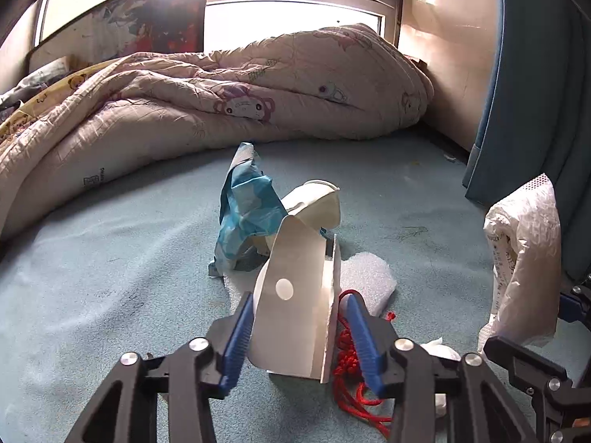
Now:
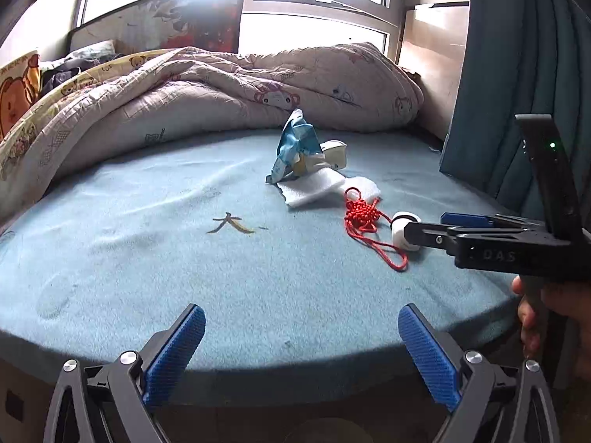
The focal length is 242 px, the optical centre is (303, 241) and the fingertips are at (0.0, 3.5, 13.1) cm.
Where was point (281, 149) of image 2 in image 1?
[222, 226]
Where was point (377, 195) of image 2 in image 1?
[391, 292]
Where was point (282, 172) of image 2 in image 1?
[228, 267]
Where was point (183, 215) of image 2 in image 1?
[98, 352]
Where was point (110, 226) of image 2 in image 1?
[35, 351]
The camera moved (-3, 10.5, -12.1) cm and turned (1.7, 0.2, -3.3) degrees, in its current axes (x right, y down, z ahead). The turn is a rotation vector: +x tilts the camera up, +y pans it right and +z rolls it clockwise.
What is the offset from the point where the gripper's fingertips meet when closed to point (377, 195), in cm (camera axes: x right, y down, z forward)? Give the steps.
In image 1: (391, 292)
Lens distortion: small
With the camera's turn undone = (391, 292) rotated by (-1.7, -0.2, 3.3) degrees = (387, 304)
Parallax in y = 304 - 195 = 109 px
Pixels from centre = 304 - 241 = 63 px
Depth = (focal length * move down - pixels from centre * move ahead) / parallax = (242 * 10.5 - 63 * (-12.1)) / 109 = (2541 - (-762.3)) / 109 = 3303.3 / 109 = 30.3 cm
Right of the camera ≈ 9.7 cm
Down from the camera ≈ -6.1 cm
From the fingertips = (right, down, depth) - fingertips = (9.7, -6.1, 30.3) - (0.0, 3.5, 13.1) = (9.7, -9.6, 17.2) cm
Between the fingers? no
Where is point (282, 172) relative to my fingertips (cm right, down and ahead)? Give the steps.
In image 1: (228, 267)
Lens distortion: small
With the camera's turn undone = (228, 267) rotated by (-1.7, -0.2, 3.3) degrees = (225, 270)
Parallax in y = 270 - 172 = 98 px
Pixels from centre = 270 - 241 = 29 px
Depth = (focal length * move down - pixels from centre * move ahead) / parallax = (242 * 10.5 - 29 * (-12.1)) / 98 = (2541 - (-350.9)) / 98 = 2891.9 / 98 = 29.5 cm
Right of the camera ≈ -2.6 cm
Down from the camera ≈ -8.7 cm
From the fingertips = (right, down, depth) - fingertips = (-2.6, -8.7, 29.5) - (0.0, 3.5, 13.1) = (-2.6, -12.2, 16.4) cm
Between the fingers? no
